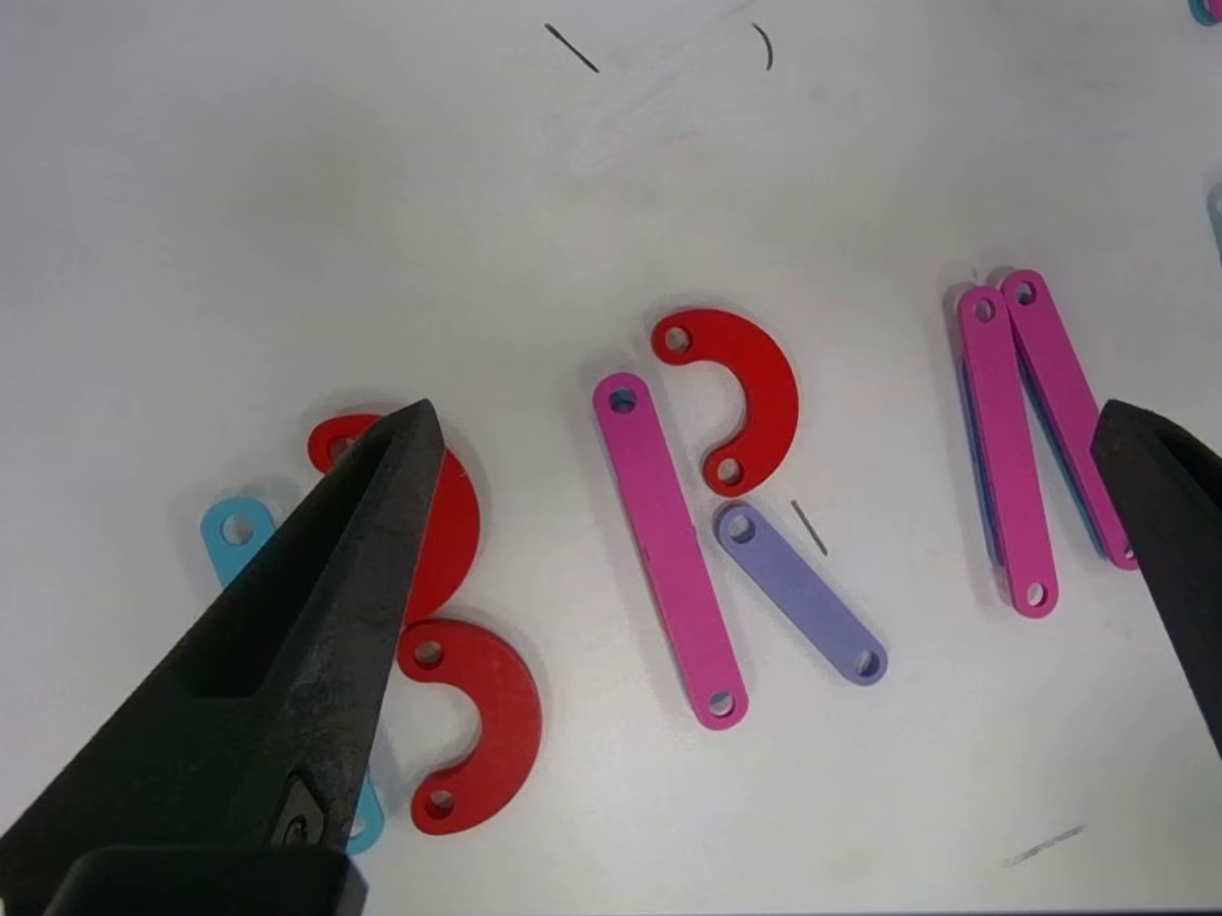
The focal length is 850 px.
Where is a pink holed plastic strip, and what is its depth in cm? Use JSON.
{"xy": [648, 488], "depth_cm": 29.2}
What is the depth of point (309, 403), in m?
0.275
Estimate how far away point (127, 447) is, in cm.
26.3
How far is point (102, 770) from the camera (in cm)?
6.8
